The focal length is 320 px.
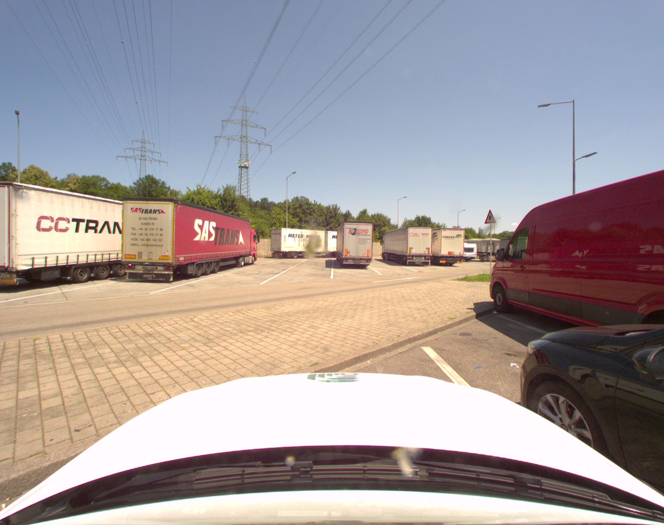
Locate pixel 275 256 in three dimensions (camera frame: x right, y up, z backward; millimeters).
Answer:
(-7707, 822, -42936)

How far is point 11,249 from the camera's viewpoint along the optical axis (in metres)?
11.3

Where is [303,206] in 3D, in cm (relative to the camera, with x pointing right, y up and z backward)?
(-518, 1017, -5769)

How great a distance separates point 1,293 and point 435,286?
53.6ft

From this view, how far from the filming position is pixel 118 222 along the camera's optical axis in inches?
660

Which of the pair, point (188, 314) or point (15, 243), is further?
point (15, 243)

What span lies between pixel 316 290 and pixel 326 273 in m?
9.45

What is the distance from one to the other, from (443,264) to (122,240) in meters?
31.1

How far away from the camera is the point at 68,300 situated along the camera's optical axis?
35.0 feet

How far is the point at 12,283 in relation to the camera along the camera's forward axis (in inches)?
458

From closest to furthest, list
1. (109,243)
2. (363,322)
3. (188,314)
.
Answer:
(363,322) → (188,314) → (109,243)

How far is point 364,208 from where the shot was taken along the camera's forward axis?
70.1 meters

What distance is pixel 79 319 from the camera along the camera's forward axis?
723cm

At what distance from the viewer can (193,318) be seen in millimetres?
6608

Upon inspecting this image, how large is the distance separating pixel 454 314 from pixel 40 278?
1546 cm

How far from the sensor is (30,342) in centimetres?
484

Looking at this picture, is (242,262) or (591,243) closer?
(591,243)

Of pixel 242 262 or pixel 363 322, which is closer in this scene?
pixel 363 322

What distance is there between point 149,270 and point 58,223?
392cm

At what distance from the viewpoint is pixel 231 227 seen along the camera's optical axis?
23.0 m

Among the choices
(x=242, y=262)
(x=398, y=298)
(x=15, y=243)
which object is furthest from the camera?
(x=242, y=262)

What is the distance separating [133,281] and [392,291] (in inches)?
506

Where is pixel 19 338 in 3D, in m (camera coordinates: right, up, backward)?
(-5.01, -1.19, -5.05)
